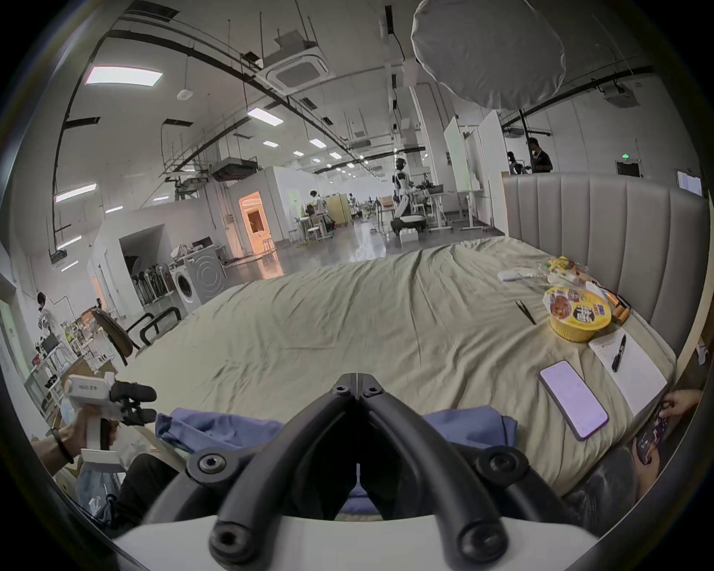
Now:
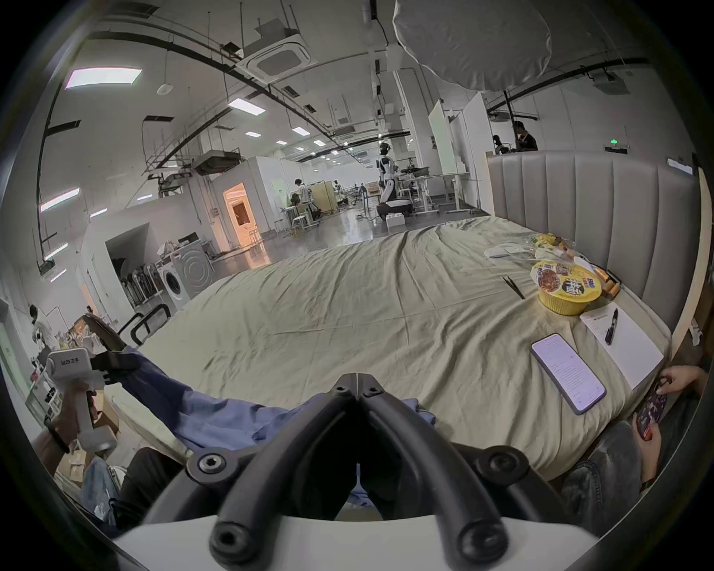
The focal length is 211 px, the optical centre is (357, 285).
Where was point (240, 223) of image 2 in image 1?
[254, 230]
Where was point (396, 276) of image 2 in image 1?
[410, 296]
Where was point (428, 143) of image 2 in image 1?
[443, 159]
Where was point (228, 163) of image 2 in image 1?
[245, 170]
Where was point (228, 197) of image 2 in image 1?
[244, 204]
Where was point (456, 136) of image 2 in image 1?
[471, 153]
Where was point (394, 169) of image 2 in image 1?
[409, 185]
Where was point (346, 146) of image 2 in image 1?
[362, 160]
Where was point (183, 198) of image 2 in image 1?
[199, 203]
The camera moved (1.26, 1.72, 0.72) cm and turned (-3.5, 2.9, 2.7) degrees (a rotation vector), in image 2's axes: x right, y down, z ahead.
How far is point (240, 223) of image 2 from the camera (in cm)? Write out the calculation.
Same point in image 1: (254, 230)
Lens distortion: too large to triangulate
Estimated depth ≈ 684.0 cm
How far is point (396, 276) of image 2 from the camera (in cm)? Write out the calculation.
Same point in image 1: (410, 296)
Lens distortion: small
Without the rotation = (410, 296) rotated by (3.5, -2.9, -2.7) degrees = (399, 281)
Shift in y = 281 - 276 = 5 px, too small to triangulate
Estimated depth ≈ 66.6 cm
